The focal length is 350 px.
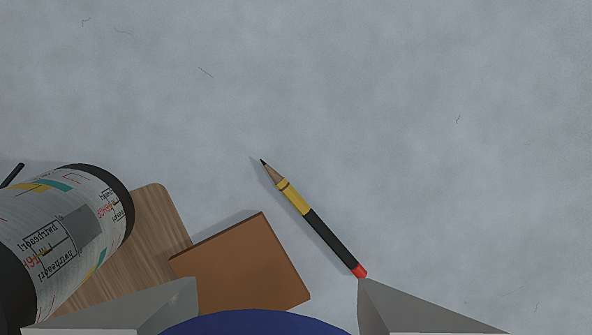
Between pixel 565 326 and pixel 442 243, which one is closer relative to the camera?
pixel 442 243

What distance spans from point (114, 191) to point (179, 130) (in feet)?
0.193

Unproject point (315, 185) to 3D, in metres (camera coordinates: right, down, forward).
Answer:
(0.014, 0.013, 0.251)

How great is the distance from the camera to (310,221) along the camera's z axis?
24.8cm

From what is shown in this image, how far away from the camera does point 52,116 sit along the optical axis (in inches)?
9.24

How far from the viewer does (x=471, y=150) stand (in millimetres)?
247

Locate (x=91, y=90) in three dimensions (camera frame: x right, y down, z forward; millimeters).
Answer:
(-135, -51, 231)

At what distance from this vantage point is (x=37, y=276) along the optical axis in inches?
6.06

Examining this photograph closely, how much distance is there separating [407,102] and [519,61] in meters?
0.078

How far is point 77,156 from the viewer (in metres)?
0.242

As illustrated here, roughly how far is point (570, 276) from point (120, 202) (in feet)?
1.113

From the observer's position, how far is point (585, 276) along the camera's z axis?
27.4 centimetres

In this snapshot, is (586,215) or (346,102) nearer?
(346,102)

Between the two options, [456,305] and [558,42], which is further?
[456,305]

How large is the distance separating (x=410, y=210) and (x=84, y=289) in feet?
0.828

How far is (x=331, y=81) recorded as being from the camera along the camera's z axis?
234 millimetres

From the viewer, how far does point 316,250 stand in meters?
0.263

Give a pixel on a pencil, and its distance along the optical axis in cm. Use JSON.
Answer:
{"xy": [315, 222], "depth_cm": 24.9}

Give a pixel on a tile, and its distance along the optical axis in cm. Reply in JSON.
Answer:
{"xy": [242, 269], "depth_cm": 25.7}

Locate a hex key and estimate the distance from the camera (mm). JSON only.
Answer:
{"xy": [12, 175], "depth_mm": 240}
